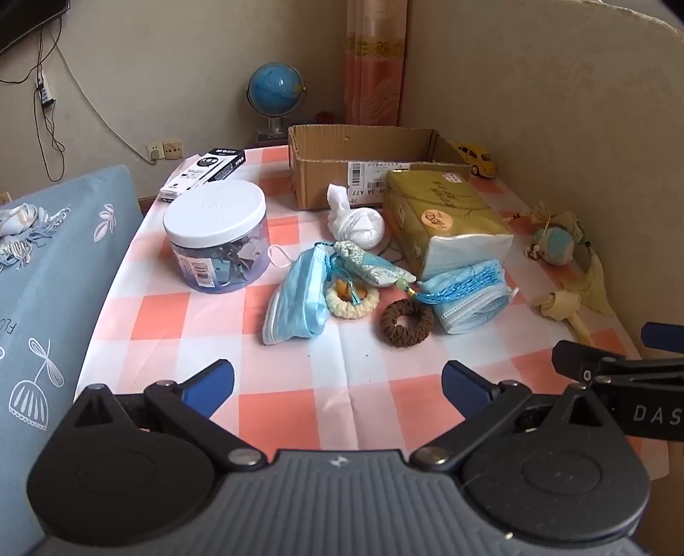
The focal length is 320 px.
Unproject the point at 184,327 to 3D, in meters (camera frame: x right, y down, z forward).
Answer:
(-0.137, 0.036, 0.258)

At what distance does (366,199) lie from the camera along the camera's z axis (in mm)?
379

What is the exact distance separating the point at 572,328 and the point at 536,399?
25.3 cm

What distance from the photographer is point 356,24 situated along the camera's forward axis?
696 mm

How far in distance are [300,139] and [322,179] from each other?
0.437 ft

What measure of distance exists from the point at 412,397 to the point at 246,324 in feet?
0.48

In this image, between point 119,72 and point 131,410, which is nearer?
point 131,410

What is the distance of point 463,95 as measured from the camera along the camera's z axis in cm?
55.1

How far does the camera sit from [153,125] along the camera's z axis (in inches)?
42.40

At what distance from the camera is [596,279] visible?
11.66 inches

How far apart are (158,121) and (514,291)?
143.1cm

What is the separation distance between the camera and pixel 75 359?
501 millimetres

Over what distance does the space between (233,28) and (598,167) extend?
1.28 meters

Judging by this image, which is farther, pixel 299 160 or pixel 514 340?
pixel 299 160

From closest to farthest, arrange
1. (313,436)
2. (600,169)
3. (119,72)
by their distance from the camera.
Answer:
(313,436)
(600,169)
(119,72)

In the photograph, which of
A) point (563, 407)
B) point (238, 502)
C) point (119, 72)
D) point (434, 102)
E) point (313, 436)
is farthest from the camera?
point (119, 72)

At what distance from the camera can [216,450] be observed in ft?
0.20

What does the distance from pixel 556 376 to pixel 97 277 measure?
89.3cm

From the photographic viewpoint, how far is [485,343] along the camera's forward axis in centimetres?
25.2

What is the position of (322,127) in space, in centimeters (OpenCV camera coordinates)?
(-2.3, -23.5, 42.7)

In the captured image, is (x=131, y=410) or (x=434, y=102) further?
(x=434, y=102)

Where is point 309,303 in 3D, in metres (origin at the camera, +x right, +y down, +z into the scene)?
(-0.021, 0.012, 0.234)

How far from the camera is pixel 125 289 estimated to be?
285mm
